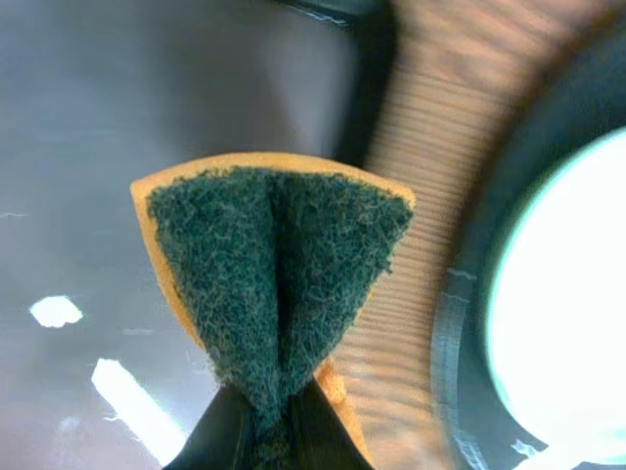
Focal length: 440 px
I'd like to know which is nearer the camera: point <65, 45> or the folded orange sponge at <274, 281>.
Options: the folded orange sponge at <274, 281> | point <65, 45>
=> the folded orange sponge at <274, 281>
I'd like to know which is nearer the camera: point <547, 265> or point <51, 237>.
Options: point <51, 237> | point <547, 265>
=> point <51, 237>
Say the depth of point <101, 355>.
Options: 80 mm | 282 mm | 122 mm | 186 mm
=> 186 mm
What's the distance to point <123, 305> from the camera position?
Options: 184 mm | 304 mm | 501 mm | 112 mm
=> 184 mm
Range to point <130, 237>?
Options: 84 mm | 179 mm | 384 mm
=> 179 mm
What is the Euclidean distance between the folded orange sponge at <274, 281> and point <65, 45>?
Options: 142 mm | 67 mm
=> 142 mm
